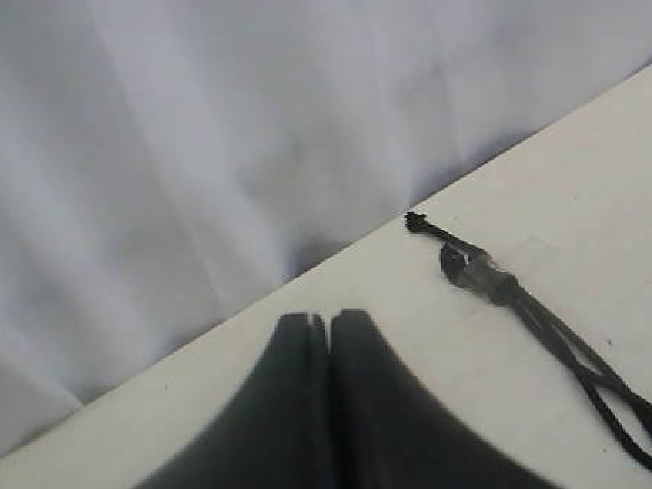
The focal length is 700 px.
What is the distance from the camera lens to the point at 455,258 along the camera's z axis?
0.561m

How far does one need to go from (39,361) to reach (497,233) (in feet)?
1.216

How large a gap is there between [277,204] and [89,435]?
0.226 meters

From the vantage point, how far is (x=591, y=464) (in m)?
0.427

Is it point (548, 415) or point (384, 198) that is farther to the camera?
point (384, 198)

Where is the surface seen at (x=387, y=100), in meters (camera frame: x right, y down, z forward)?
(0.050, -0.118, 0.567)

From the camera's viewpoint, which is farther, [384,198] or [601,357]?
[384,198]

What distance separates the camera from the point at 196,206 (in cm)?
52.2

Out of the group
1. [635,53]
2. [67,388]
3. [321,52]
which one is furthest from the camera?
[635,53]

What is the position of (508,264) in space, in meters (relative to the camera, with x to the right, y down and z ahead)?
(0.144, 0.016, 0.558)

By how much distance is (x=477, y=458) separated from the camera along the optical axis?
2.87 inches

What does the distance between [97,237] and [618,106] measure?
0.490 meters

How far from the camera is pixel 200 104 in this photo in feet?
1.586

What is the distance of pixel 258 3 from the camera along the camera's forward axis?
466 mm

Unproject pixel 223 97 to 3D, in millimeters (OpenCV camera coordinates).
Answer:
(-72, -104, 490)

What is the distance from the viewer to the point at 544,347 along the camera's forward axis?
0.493 meters

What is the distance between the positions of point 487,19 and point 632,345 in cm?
28.1

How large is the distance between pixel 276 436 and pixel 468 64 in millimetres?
557

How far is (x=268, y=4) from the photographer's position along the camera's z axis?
470mm

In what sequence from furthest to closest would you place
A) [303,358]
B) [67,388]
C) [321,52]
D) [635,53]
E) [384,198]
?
[635,53] > [384,198] > [67,388] > [321,52] > [303,358]

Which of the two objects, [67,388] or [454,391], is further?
[67,388]

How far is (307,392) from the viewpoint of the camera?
8.9cm

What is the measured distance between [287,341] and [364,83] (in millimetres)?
465
